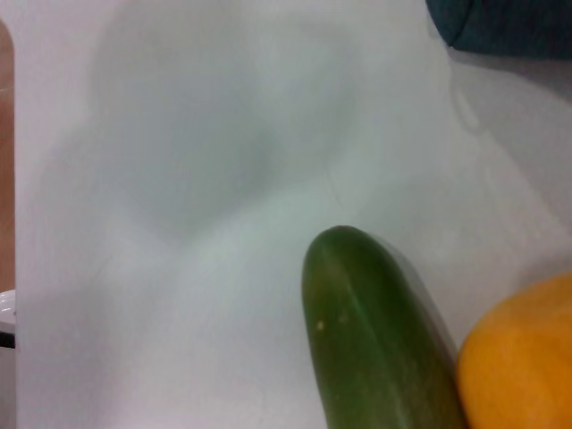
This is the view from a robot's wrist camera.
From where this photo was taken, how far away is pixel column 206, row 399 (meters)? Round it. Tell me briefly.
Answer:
The camera sees pixel column 206, row 399 at a depth of 0.22 meters.
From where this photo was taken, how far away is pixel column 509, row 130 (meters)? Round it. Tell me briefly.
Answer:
The camera sees pixel column 509, row 130 at a depth of 0.21 meters.
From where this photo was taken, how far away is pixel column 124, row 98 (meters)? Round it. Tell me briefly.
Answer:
The camera sees pixel column 124, row 98 at a depth of 0.26 meters.
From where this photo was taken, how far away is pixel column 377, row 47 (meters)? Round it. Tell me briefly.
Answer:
The camera sees pixel column 377, row 47 at a depth of 0.23 meters.
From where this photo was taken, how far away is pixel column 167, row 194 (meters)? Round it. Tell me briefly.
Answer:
The camera sees pixel column 167, row 194 at a depth of 0.24 meters.
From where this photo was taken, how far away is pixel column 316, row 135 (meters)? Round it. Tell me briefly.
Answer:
The camera sees pixel column 316, row 135 at a depth of 0.23 meters.
